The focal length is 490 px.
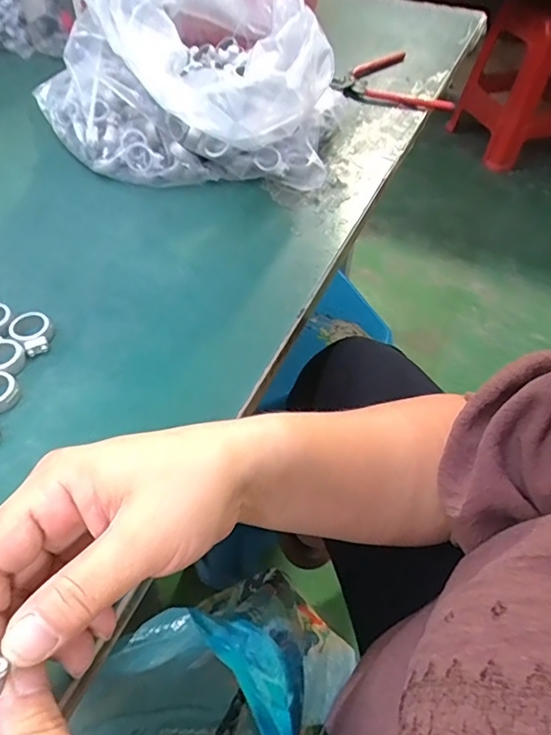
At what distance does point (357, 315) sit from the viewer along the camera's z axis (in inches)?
27.24

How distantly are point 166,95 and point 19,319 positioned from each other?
188mm

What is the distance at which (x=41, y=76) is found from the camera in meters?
0.553

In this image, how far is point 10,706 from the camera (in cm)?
15.8

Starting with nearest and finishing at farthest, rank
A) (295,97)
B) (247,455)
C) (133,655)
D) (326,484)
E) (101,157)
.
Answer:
(247,455), (326,484), (133,655), (295,97), (101,157)

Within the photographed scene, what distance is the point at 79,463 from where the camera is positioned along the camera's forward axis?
0.185 metres

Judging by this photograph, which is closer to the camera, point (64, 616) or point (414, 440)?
point (64, 616)

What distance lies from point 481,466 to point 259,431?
120 millimetres

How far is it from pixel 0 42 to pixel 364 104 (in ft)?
1.512

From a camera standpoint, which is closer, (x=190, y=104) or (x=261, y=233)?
(x=190, y=104)

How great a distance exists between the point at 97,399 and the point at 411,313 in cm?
118.8

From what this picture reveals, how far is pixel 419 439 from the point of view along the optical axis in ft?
0.934

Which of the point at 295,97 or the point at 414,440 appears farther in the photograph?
the point at 295,97

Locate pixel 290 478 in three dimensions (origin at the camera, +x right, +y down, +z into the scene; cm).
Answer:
(0.7, 5.2, 22.9)

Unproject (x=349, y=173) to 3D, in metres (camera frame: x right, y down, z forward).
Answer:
(0.067, -0.177, 0.449)

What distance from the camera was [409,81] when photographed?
56.7 centimetres

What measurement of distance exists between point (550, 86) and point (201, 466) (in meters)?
1.843

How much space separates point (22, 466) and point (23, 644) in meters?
0.132

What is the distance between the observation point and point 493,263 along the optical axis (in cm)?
147.5

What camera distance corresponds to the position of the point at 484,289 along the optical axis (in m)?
1.388

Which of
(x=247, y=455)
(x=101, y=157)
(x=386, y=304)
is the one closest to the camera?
(x=247, y=455)

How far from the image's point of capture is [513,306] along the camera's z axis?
1.371 metres

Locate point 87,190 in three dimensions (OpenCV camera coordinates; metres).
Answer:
(-0.167, -0.158, 0.437)
